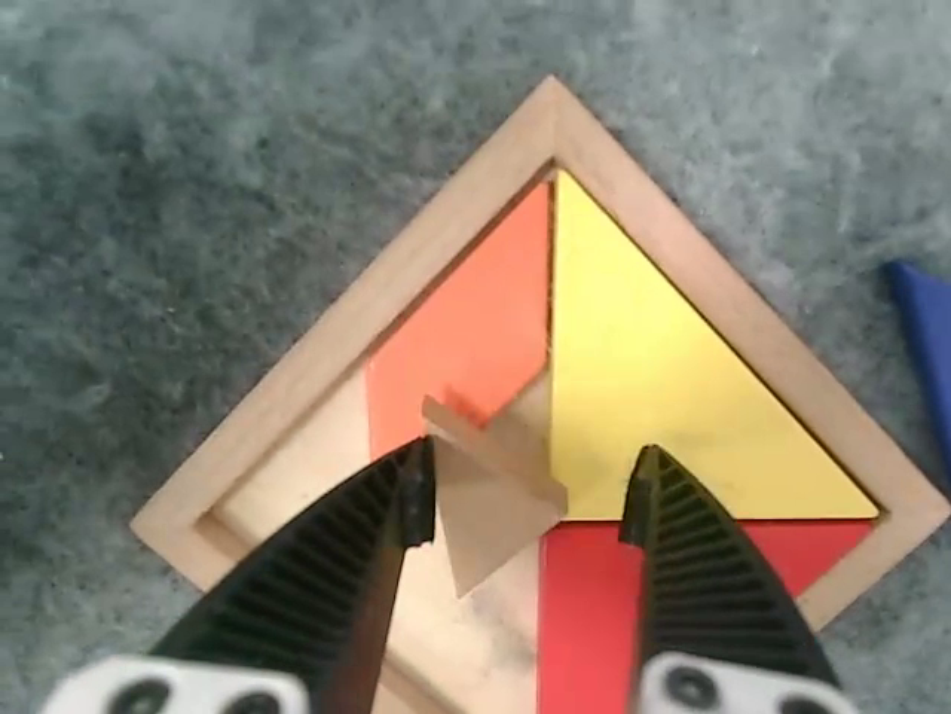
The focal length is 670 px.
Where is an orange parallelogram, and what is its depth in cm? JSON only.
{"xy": [461, 335], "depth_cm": 13.3}
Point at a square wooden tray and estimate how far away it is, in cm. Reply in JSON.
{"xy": [283, 409], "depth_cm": 13.6}
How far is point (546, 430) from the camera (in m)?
0.14
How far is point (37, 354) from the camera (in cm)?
13.9
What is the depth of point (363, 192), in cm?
13.4
